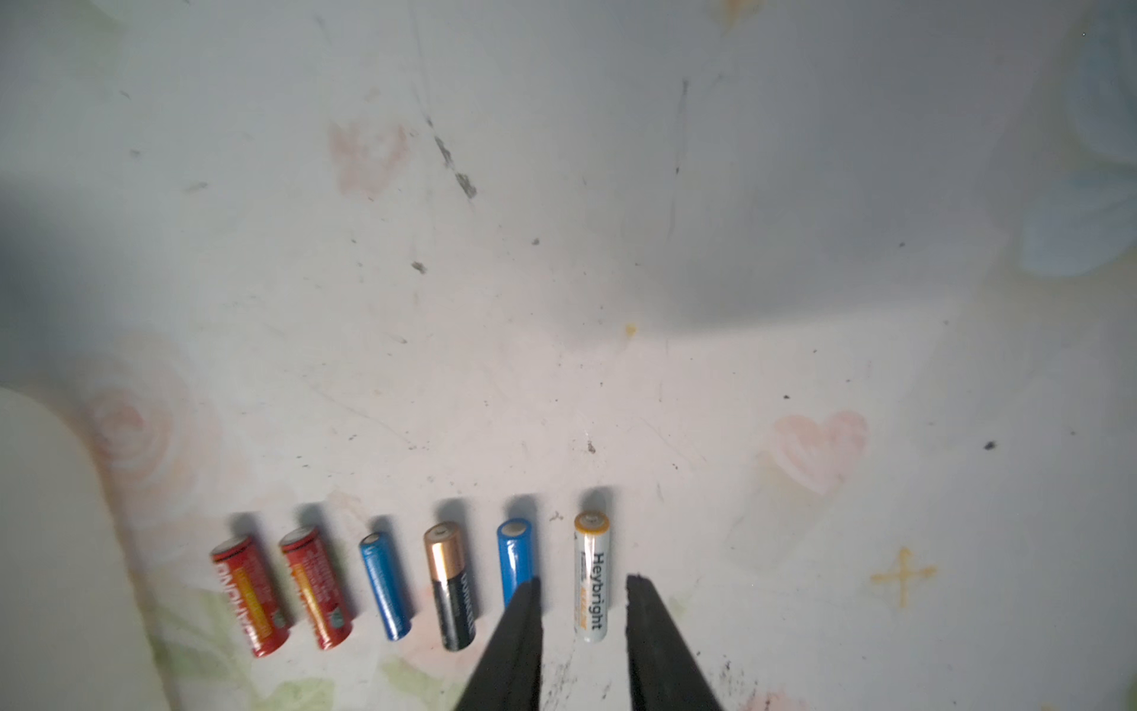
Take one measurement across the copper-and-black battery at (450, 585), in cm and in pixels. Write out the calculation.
Actual span: about 5.1 cm
Edge pixels: (440, 523), (461, 648)
Span in pixels = sqrt((461 - 440)^2 + (648 - 523)^2) = 127 px
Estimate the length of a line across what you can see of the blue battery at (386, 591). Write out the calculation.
Actual span: about 4.6 cm
Edge pixels: (372, 534), (398, 639)
Span in pixels = sqrt((398 - 372)^2 + (639 - 534)^2) = 108 px
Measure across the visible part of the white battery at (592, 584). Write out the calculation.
Actual span: about 5.2 cm
Edge pixels: (592, 511), (592, 641)
Span in pixels = 641 - 511 = 130 px
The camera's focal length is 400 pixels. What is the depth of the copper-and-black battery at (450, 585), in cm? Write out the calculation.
Depth = focal length * actual span / span in pixels = 400 * 5.1 / 127 = 16.1 cm
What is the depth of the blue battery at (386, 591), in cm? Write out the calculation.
Depth = focal length * actual span / span in pixels = 400 * 4.6 / 108 = 17.0 cm
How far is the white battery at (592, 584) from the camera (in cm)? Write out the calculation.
Depth = focal length * actual span / span in pixels = 400 * 5.2 / 130 = 16.0 cm
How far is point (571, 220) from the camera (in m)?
0.14
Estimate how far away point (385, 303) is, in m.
0.15
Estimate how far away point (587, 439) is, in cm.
16.0
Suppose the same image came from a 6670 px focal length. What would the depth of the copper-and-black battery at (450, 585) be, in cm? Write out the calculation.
Depth = focal length * actual span / span in pixels = 6670 * 5.1 / 127 = 267.9 cm
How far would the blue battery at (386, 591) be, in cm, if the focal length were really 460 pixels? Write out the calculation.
Depth = focal length * actual span / span in pixels = 460 * 4.6 / 108 = 19.6 cm
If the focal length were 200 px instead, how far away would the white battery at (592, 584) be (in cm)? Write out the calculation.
Depth = focal length * actual span / span in pixels = 200 * 5.2 / 130 = 8.0 cm
